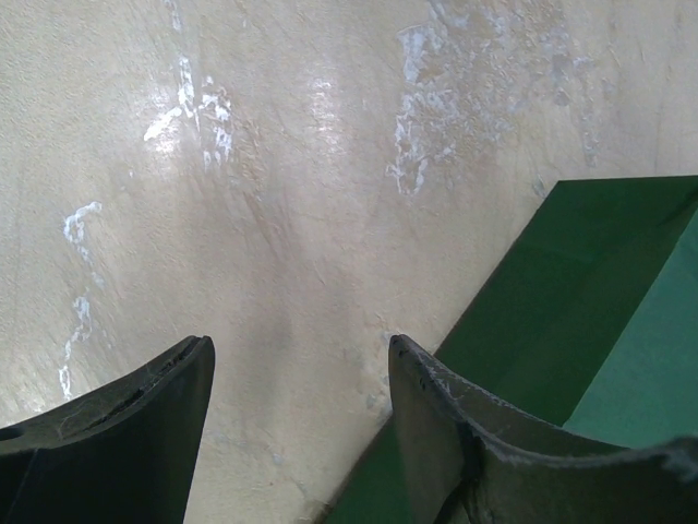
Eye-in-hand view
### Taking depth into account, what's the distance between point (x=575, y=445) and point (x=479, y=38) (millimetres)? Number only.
202

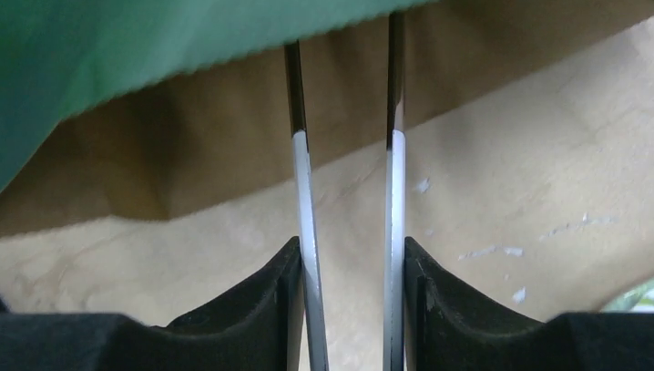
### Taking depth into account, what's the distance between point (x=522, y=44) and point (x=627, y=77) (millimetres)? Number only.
51

